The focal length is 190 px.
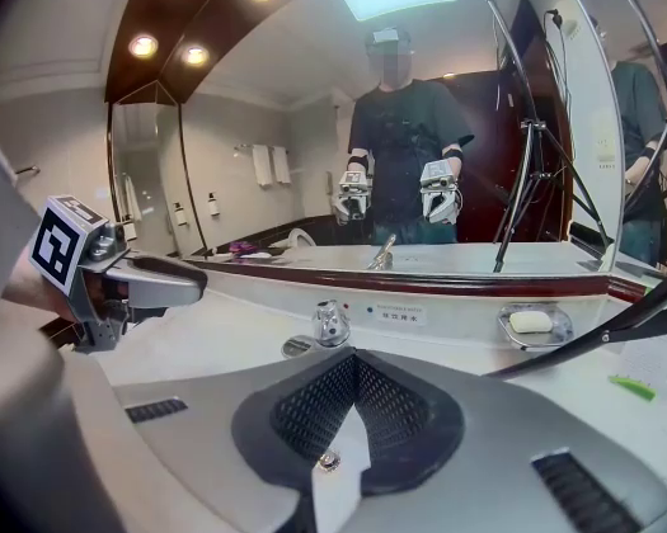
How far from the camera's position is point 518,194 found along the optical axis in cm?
28.5

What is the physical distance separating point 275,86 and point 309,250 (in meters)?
1.659

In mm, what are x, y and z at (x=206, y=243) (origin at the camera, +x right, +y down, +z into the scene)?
(-945, -158, 1302)

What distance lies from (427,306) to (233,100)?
2041 millimetres

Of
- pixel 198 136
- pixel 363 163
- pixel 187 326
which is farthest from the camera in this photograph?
pixel 198 136

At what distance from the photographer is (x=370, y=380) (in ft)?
0.299

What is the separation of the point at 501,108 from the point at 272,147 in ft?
6.309

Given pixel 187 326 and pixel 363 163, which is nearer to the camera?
pixel 187 326

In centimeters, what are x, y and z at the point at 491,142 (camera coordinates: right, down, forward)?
(107.4, -85.2, 89.4)

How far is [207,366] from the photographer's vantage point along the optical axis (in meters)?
0.363

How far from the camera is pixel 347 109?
4.959 ft

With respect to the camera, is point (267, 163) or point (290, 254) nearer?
point (290, 254)

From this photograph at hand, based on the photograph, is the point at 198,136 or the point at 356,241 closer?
the point at 198,136

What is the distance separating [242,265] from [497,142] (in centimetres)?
166.2

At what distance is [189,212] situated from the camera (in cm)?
118.3

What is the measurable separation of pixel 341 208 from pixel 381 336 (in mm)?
428

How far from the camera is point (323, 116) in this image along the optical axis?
158.6cm

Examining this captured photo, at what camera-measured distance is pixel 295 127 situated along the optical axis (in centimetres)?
173.7

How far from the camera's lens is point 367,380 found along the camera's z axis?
9.3 centimetres

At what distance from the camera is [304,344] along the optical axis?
38.2cm

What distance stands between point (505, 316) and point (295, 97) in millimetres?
2346

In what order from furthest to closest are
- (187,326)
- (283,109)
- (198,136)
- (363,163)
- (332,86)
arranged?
(283,109), (332,86), (198,136), (363,163), (187,326)

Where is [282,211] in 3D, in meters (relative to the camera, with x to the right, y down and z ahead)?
(-0.516, -0.544, 1.852)
